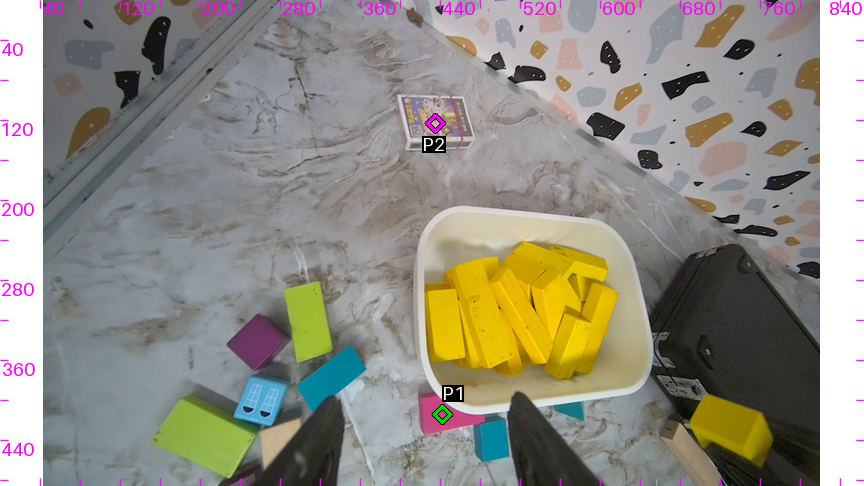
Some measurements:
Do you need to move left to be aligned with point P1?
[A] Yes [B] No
[B] No

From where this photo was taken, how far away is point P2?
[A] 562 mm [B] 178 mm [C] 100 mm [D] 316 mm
[D] 316 mm

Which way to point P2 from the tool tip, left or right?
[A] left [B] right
[B] right

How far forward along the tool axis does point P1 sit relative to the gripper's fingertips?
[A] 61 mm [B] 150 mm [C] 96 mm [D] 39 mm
[C] 96 mm

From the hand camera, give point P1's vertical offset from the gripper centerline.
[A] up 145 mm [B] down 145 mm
[B] down 145 mm

